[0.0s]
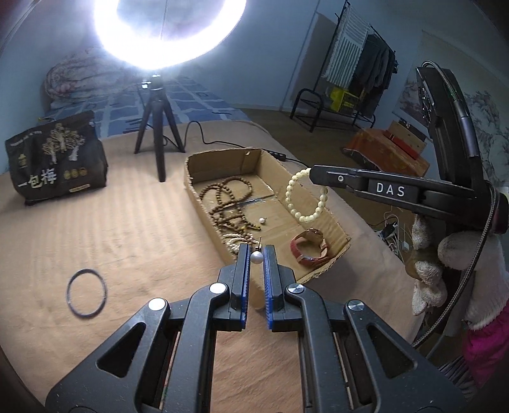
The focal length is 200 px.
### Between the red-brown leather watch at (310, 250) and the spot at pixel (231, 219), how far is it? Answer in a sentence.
The straight-line distance between the spot at pixel (231, 219) and the red-brown leather watch at (310, 250) is 13.5 centimeters.

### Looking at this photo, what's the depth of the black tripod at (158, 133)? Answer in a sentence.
The distance between the lens and the black tripod at (158, 133) is 31.8 centimeters.

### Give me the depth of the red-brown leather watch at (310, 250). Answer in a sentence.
The distance between the lens and the red-brown leather watch at (310, 250) is 30.1 centimeters.

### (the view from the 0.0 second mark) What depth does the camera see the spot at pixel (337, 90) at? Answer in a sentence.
Along the camera's viewing axis, the spot at pixel (337, 90) is 175.7 centimeters out.

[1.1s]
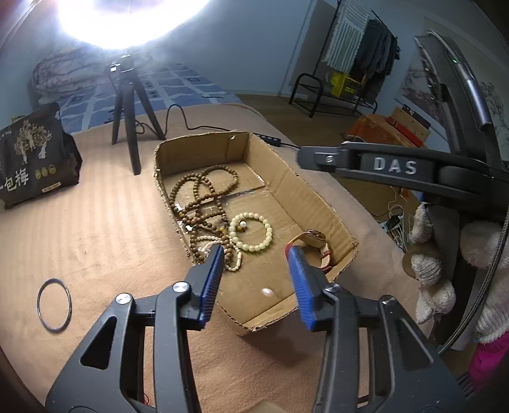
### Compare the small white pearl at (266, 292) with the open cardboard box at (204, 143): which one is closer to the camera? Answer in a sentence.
In the depth comparison of the small white pearl at (266, 292) and the open cardboard box at (204, 143), the closer one is the small white pearl.

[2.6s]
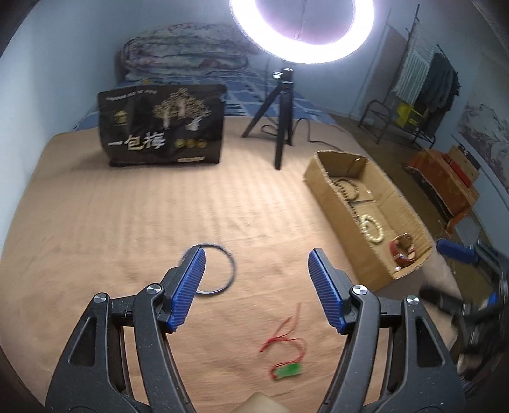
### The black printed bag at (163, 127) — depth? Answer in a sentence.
From where the picture was taken, the black printed bag at (163, 127) is about 29.1 centimeters away.

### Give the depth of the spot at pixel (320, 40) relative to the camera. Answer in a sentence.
The spot at pixel (320, 40) is at a depth of 25.1 centimeters.

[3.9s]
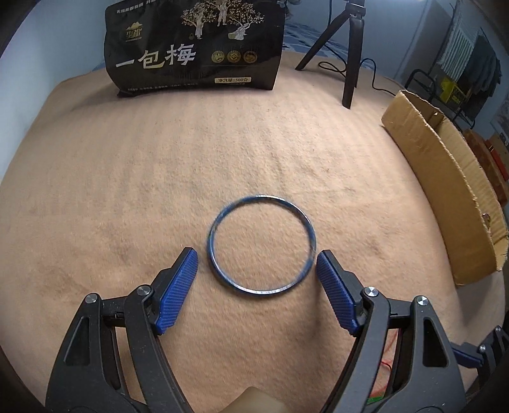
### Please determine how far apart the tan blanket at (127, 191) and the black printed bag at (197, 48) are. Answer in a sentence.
In the real scene, the tan blanket at (127, 191) and the black printed bag at (197, 48) are separated by 18.4 centimeters, point to point.

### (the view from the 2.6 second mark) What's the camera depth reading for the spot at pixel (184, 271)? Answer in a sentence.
The distance between the lens and the spot at pixel (184, 271) is 8.7 centimeters.

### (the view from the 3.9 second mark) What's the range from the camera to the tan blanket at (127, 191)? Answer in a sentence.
The camera sees the tan blanket at (127, 191) at a depth of 13.1 centimeters.

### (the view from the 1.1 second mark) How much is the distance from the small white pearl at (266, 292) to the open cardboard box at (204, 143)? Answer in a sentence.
A string stretched from the small white pearl at (266, 292) to the open cardboard box at (204, 143) would measure 23.1 centimeters.

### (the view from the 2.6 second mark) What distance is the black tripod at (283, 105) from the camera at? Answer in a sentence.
The estimated depth of the black tripod at (283, 105) from the camera is 34.3 centimeters.

